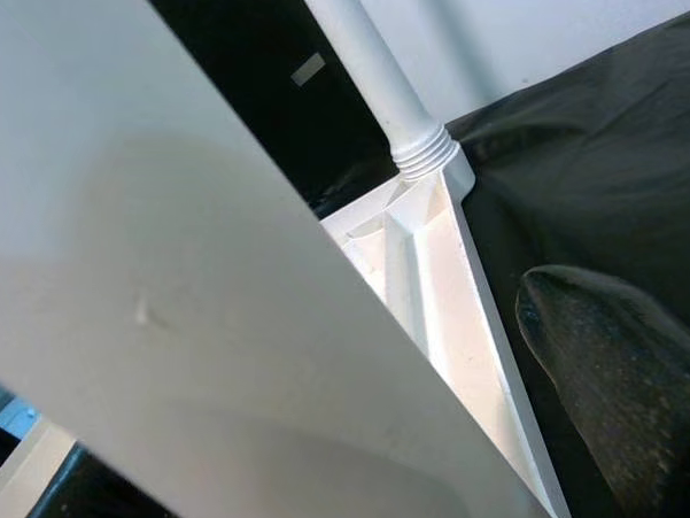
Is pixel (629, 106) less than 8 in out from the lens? no
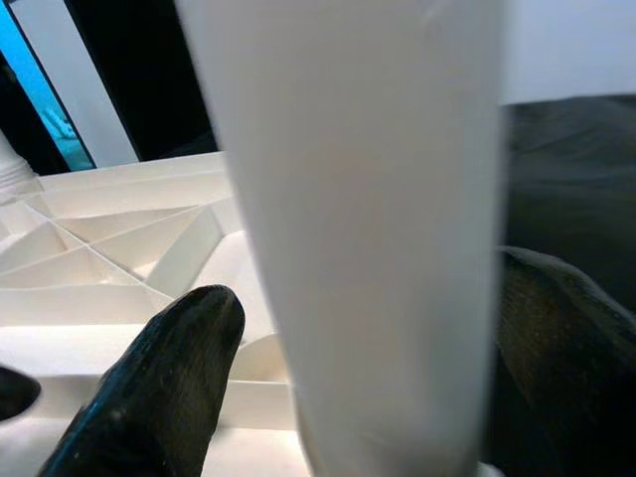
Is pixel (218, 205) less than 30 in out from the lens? yes
